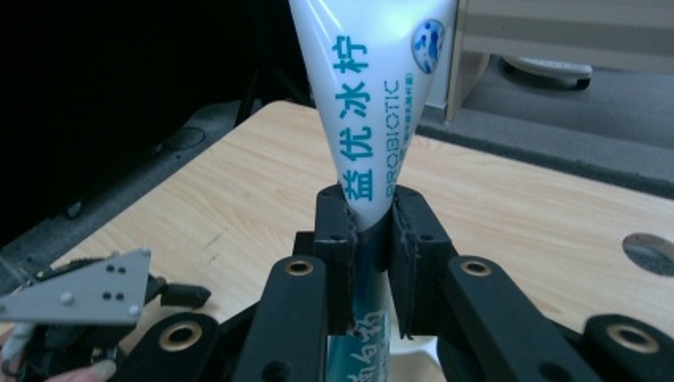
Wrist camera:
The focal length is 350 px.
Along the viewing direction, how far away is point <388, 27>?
7.2 centimetres
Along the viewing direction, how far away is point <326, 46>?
7.5 centimetres
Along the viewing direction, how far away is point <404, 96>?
7.8 centimetres
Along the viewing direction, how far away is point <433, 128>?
154.7 centimetres
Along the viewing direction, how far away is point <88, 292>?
20.3 centimetres
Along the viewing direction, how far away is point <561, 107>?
154.9 centimetres
